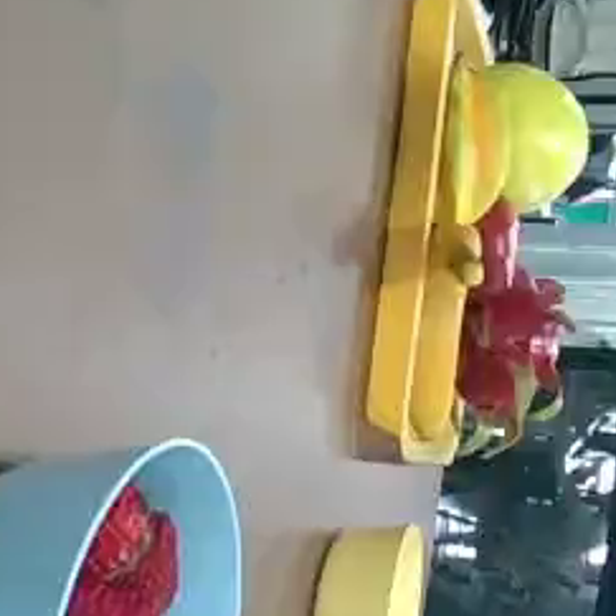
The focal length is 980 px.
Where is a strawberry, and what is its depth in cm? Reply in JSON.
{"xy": [117, 548], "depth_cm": 25.4}
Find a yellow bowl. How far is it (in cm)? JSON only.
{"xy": [371, 586], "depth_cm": 56.3}
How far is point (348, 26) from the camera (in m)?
0.519
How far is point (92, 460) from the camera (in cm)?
23.9
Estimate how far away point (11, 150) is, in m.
0.251
